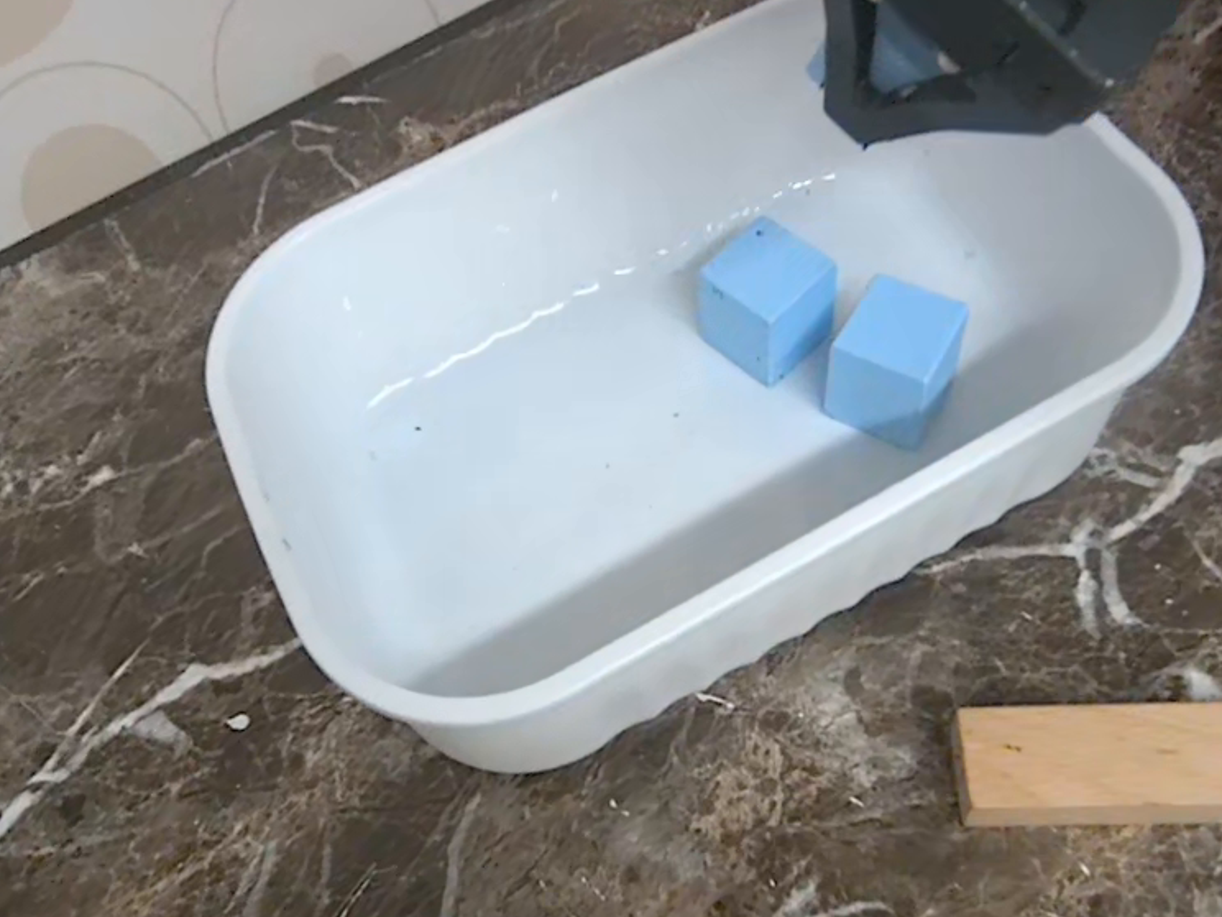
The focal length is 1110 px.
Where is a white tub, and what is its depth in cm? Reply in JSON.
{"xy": [552, 520], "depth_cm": 33.2}
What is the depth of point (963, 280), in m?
0.359
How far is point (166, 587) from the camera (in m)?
0.340
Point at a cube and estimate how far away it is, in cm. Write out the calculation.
Location: (904, 334)
Edge pixels: (836, 338), (951, 382)
Span in pixels = √((951 − 836)² + (382 − 338)²) = 123 px
Real span ≈ 3.4 cm
Distance = focal length × real span ÷ span in pixels = 1110 × 3.4 ÷ 123 = 30.7 cm
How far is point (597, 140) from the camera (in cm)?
34.1
